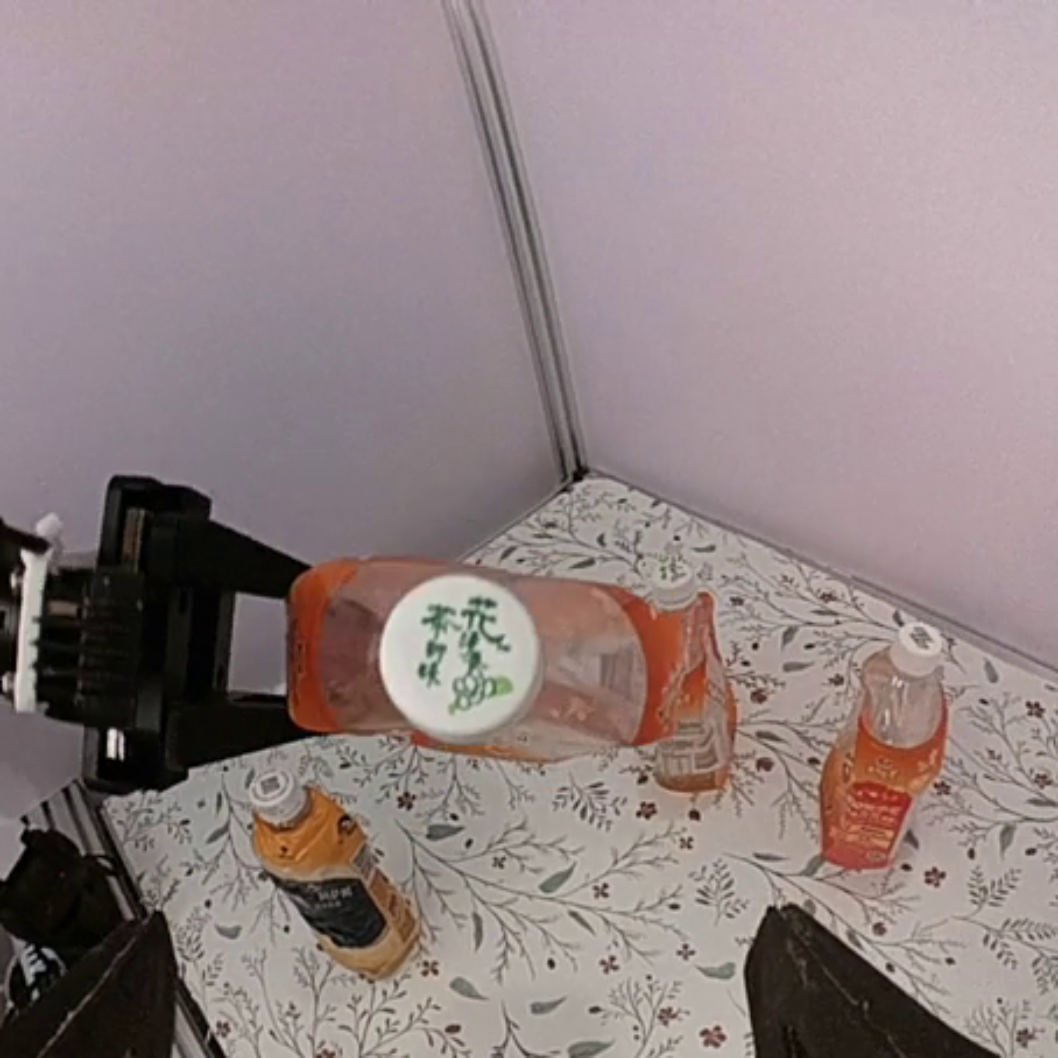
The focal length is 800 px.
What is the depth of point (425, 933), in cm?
56.1
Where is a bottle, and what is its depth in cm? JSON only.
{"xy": [315, 851], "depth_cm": 43.5}
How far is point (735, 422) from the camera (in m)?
0.781
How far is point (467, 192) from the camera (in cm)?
82.6
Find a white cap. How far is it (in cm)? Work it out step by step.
Location: (460, 646)
Opposite edges: (422, 586), (498, 728)
Span in the image = sqrt((498 - 422)^2 + (728 - 586)^2) = 161 px
Physical span: about 2.9 cm
Depth = focal length * physical span / span in the image = 800 * 2.9 / 161 = 14.4 cm
